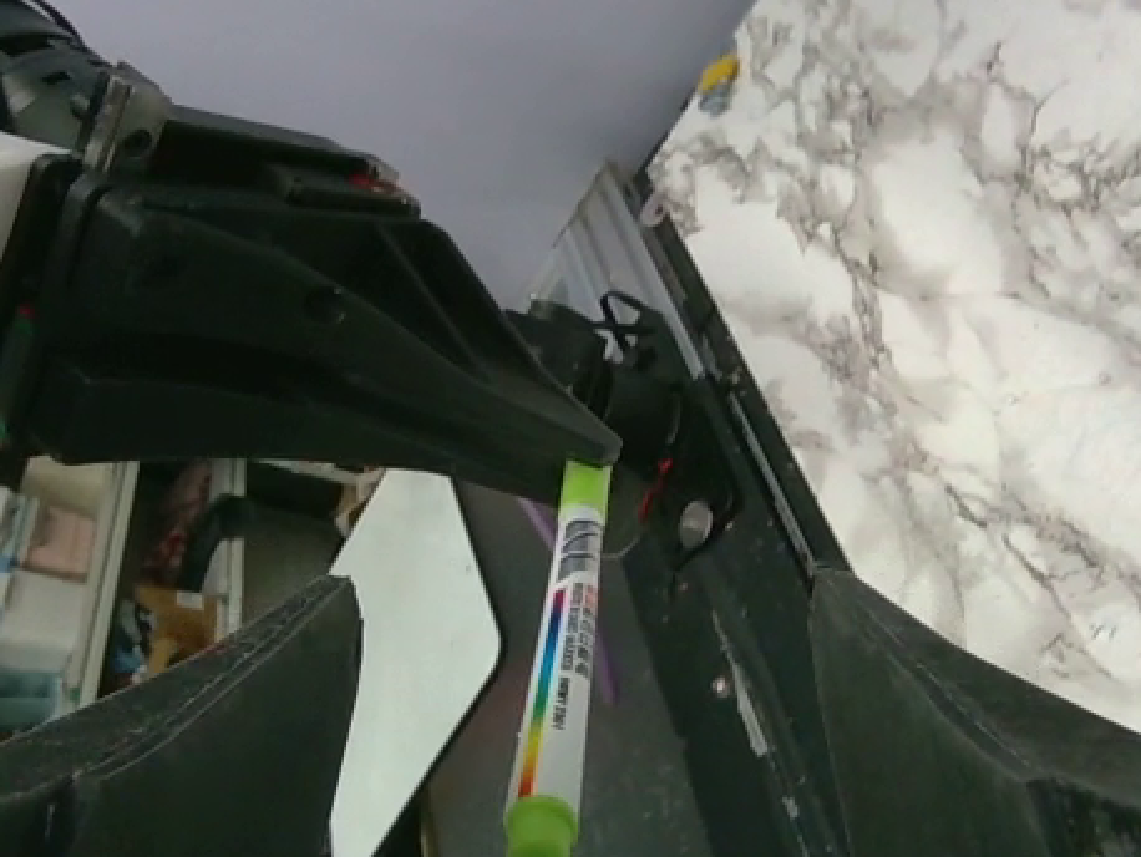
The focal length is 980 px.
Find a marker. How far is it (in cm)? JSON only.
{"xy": [549, 766], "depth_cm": 14.5}
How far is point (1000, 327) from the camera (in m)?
0.451
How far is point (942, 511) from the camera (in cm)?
45.2
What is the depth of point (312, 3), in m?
0.690
